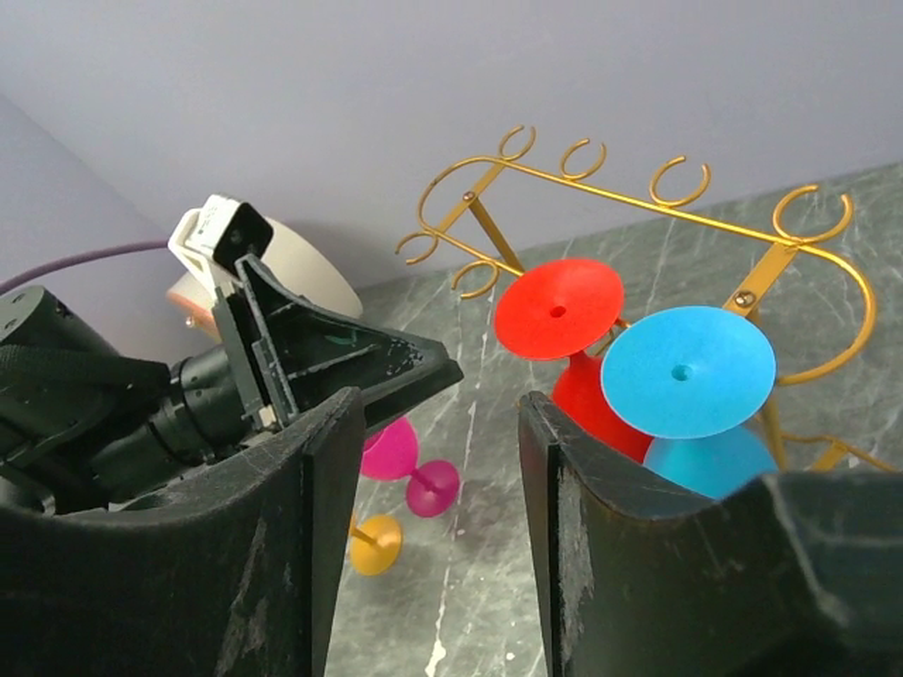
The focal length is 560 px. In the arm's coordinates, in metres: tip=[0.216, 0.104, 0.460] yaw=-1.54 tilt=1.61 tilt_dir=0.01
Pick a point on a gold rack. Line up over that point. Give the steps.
Gold rack: pixel (785, 246)
Spot straight below the gripper: below the image
Error right in the image ≈ 0.121 m
Error up in the image ≈ 0.129 m
Image right, in the arm's axes = (cos(yaw), sin(yaw)) = (cos(-1.54), sin(-1.54)) = (0.031, -1.000)
Image up, in the arm's axes = (-sin(yaw), cos(yaw)) = (1.000, 0.031)
Move = error right × image right + error up × image up = 0.121 × (0.031, -1.000) + 0.129 × (1.000, 0.031) = (0.133, -0.117) m
Target = tip + move = (0.216, 0.104) + (0.133, -0.117) = (0.349, -0.013) m
Distance to move = √(0.133² + (-0.117)²) = 0.177 m
Lined up to begin with (within 0.02 m)? 0.177 ≥ 0.02, so no
